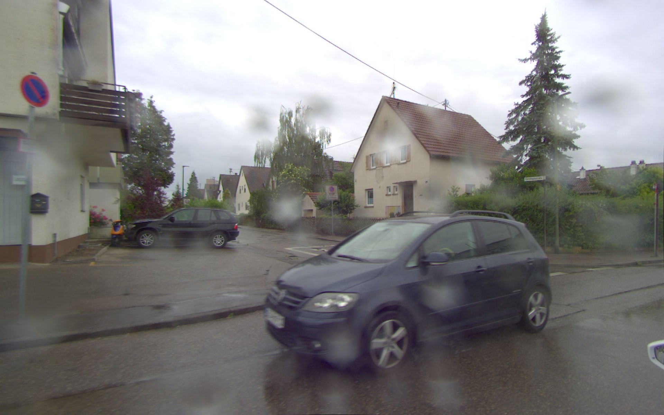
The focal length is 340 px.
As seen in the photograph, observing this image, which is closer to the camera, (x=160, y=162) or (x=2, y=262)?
(x=2, y=262)

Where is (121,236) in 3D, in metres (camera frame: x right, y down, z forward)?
(-9.50, 1.15, 15.18)

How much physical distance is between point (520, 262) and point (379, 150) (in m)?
22.1

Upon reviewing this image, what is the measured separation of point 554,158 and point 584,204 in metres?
2.76

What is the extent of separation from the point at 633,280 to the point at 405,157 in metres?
16.1

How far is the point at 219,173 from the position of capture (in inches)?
2782

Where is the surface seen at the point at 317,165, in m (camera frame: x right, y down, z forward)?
(-1.80, -4.65, 37.17)

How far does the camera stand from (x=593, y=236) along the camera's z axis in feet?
48.9

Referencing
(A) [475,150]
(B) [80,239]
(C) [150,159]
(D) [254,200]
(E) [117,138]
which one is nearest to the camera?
(E) [117,138]

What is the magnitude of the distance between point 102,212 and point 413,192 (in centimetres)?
1832

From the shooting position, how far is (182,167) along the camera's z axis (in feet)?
110

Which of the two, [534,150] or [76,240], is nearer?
[76,240]

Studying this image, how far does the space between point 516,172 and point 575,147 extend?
13.0 feet

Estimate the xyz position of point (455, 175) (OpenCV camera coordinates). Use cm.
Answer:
(825, -230, 2325)

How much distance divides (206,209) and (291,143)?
19340mm

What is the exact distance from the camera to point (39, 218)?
8.56 meters

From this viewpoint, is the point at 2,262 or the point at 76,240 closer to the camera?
the point at 2,262

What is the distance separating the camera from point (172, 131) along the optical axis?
30236mm

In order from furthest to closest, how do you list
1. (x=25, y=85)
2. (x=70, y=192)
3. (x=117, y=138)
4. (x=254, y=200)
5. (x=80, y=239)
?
(x=254, y=200) → (x=80, y=239) → (x=70, y=192) → (x=117, y=138) → (x=25, y=85)

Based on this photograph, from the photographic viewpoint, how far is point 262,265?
30.7ft

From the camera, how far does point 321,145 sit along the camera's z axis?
3565cm

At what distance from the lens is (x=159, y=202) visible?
1763cm

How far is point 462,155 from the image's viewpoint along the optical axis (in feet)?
75.6
